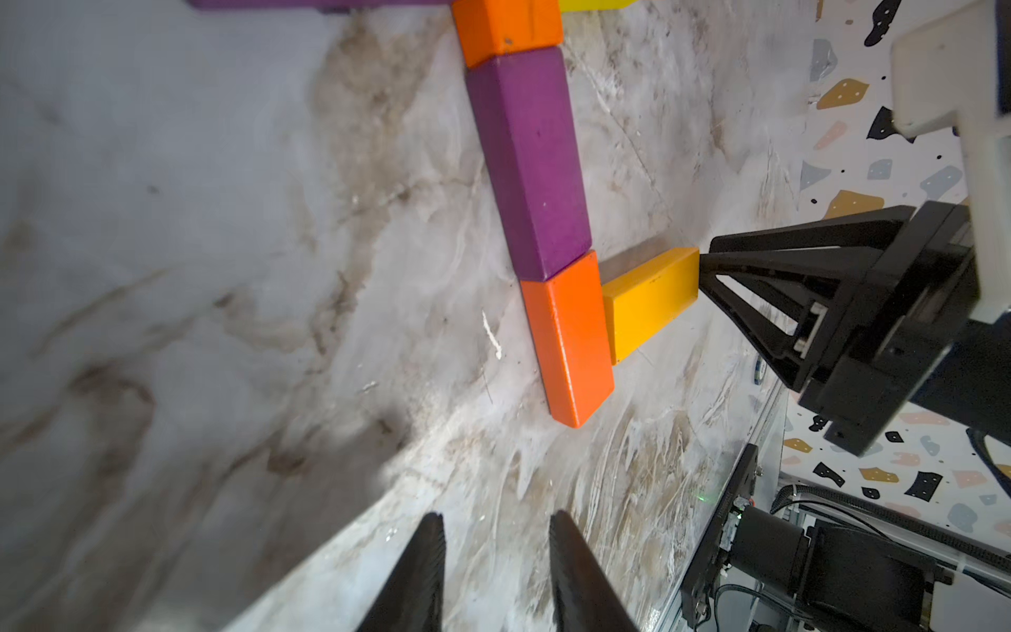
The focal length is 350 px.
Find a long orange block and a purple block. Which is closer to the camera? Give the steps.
Long orange block: at (563, 301), depth ~ 12.2 cm
Purple block: at (517, 86), depth ~ 9.6 cm
Depths: 9.6 < 12.2
Closer to the camera: purple block
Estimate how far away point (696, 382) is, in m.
0.270
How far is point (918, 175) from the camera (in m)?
0.391
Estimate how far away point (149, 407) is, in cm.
6.6
